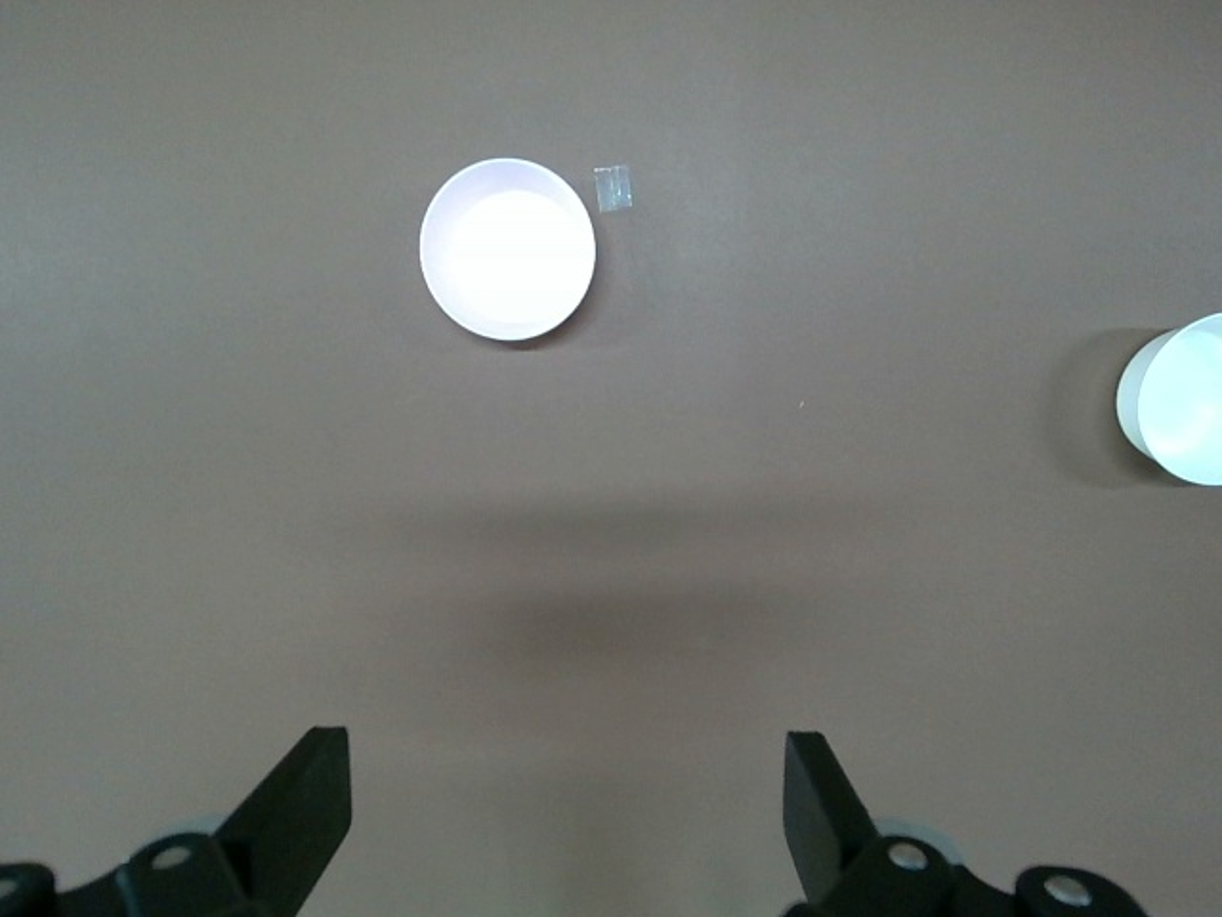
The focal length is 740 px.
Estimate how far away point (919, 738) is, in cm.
59.0
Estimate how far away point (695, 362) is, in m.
0.548
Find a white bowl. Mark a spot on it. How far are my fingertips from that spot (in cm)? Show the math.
Where the fingertips would meet: at (570, 746), depth ≈ 16.4 cm
White bowl: at (1175, 398), depth ≈ 53.2 cm
Forward = object depth − fingertip depth = 53.2 − 16.4 = 36.8 cm
Right of the fingertips ≈ 41.5 cm
Down from the fingertips ≈ -11.2 cm
Straight-line distance = √(forward² + right² + down²) = √(36.8² + 41.5² + (-11.2)²) = 56.6 cm
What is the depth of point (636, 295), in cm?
54.1
